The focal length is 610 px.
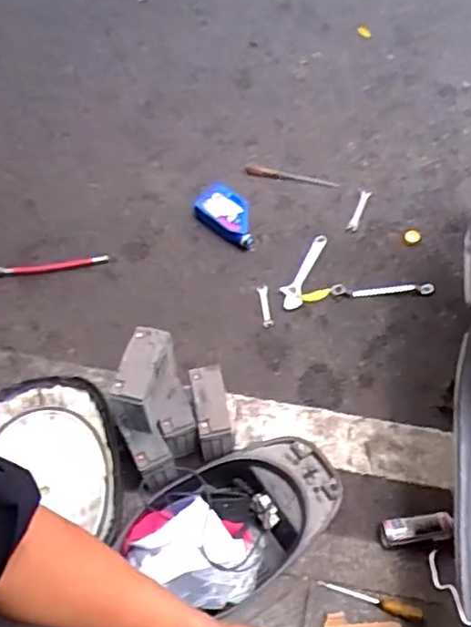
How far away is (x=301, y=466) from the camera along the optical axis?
1.375 metres

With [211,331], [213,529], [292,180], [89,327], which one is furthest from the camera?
[292,180]

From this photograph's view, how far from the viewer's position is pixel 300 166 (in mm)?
2211

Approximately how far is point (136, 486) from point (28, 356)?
19.81 inches

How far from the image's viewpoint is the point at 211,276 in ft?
6.010

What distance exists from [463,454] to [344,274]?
0.792 metres

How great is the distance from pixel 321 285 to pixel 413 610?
0.928 m

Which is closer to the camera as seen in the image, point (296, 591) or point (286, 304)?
point (296, 591)

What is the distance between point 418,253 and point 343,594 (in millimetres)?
1030

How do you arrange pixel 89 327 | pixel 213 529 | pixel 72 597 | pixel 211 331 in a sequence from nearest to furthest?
pixel 72 597 < pixel 213 529 < pixel 89 327 < pixel 211 331

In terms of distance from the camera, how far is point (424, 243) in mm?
1868

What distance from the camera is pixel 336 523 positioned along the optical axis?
1405 mm

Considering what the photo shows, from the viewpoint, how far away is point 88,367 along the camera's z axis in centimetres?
164.3

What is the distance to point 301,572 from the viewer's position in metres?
1.363

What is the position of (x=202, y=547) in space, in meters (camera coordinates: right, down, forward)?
(-0.068, 0.492, 1.258)

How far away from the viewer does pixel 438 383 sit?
1.575 m

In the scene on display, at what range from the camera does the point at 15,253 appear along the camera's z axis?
182.5cm

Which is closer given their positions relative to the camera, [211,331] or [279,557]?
[279,557]

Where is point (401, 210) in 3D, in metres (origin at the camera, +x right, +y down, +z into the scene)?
(0.535, -0.330, 1.956)

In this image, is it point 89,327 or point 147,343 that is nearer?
point 147,343

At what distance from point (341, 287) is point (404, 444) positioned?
0.506 m

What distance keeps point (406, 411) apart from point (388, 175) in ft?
2.808

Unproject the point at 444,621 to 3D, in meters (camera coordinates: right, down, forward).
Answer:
(0.471, 0.697, 1.292)
